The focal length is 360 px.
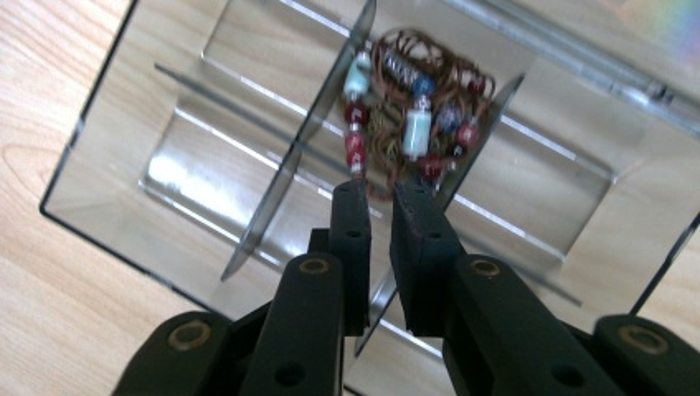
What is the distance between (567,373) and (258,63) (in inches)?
5.89

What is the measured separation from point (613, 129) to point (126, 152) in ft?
0.685

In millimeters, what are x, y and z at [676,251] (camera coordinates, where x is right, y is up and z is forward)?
(97, -16, 106)

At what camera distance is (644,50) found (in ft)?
0.468

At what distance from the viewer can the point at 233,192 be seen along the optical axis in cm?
16.0

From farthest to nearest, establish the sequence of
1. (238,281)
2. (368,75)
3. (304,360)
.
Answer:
(238,281) > (368,75) > (304,360)

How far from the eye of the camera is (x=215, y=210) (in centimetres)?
16.2

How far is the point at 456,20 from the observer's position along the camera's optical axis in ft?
0.477

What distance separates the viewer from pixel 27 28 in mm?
161

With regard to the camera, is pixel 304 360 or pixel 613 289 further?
pixel 613 289

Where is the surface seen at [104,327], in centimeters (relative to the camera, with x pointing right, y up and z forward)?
(-11.8, -6.3, 17.2)

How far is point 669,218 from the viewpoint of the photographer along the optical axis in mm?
138

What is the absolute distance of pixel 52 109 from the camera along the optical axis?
164 millimetres

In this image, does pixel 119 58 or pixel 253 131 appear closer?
pixel 119 58

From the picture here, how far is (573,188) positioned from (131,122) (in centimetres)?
19.2

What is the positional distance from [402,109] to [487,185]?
4.9 centimetres

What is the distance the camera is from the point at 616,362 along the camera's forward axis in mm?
54

